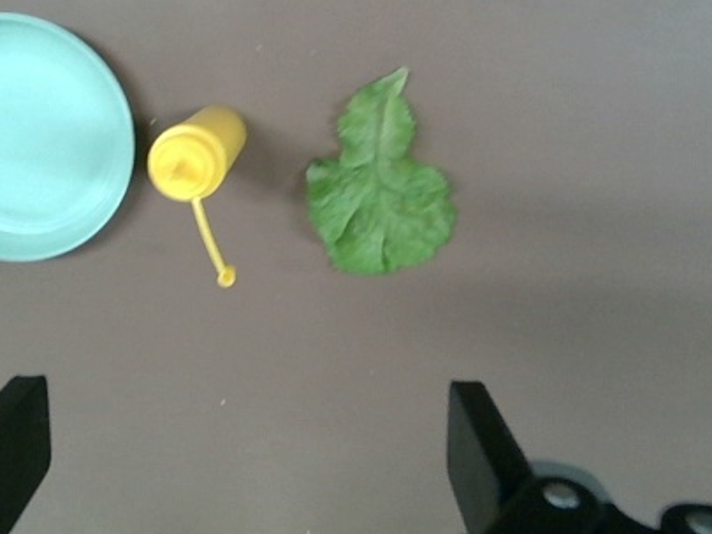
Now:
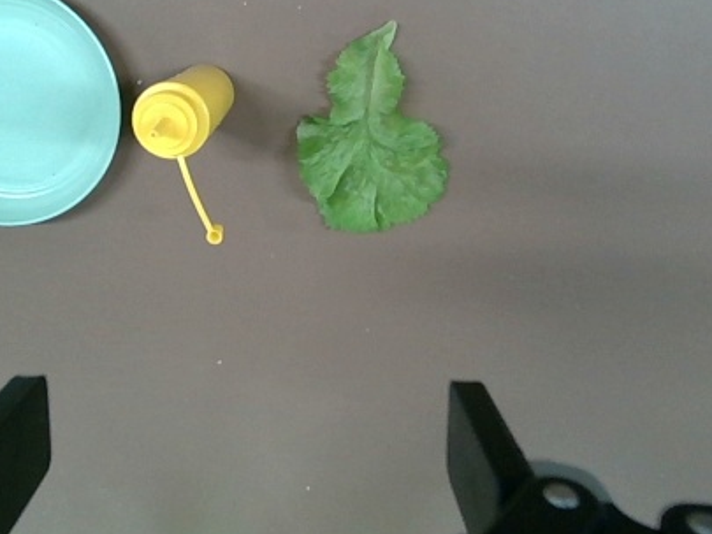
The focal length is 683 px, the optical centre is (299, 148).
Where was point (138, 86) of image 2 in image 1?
[152, 126]
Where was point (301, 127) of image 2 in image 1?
[311, 169]
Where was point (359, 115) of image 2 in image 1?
[368, 158]
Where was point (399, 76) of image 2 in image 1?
[410, 122]
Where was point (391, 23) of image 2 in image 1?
[402, 70]
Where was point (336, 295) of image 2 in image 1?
[342, 337]
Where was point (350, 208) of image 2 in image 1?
[358, 250]
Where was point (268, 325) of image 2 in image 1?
[273, 365]
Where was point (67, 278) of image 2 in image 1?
[74, 313]
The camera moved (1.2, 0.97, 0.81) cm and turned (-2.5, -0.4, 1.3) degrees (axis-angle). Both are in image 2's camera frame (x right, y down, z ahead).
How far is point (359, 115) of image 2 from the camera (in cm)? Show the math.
Match in image 1: (368, 158)
Lens distortion: small
Corrected for the turn = (368, 158) rotated by (2.5, 0.4, -1.3) degrees = (373, 127)
Shift in x = 373 − 359 = 14 px
Pixels from centre = 373 − 299 = 74 px
Depth = (focal length × move right − pixels from centre × move ahead) / shift = (683 × 1.2 − 74 × 0.81) / 14 = (819.6 − 59.94) / 14 = 759.66 / 14 = 54.3 cm
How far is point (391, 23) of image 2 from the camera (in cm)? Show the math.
Match in image 1: (402, 70)
Lens distortion: small
Corrected for the turn = (402, 70) rotated by (2.5, 0.4, -1.3) degrees = (405, 37)
Shift in x = 405 − 391 = 14 px
Pixels from centre = 405 − 299 = 106 px
Depth = (focal length × move right − pixels from centre × move ahead) / shift = (683 × 1.2 − 106 × 0.81) / 14 = (819.6 − 85.86) / 14 = 733.74 / 14 = 52.4 cm
